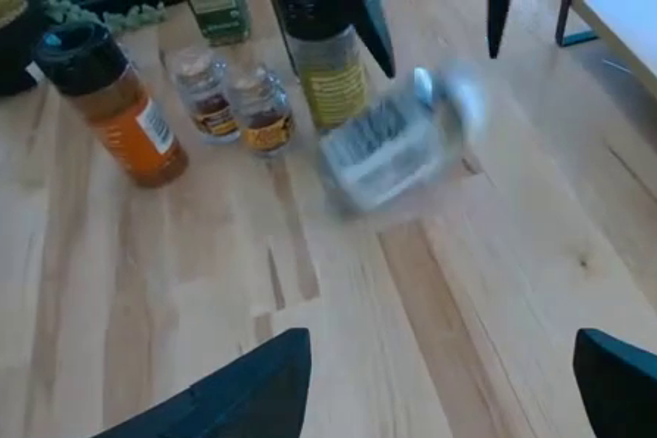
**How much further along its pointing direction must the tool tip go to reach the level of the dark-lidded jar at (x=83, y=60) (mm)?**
Roughly 196 millimeters ahead of the tips.

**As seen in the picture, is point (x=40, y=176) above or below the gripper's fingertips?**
In the picture, point (x=40, y=176) is above the gripper's fingertips.

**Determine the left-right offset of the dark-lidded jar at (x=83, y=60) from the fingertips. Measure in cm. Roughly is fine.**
Roughly 19 centimeters to the left.

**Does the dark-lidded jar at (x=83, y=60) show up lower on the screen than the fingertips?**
No.

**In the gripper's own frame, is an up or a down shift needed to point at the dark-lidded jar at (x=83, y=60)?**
The gripper should go up.

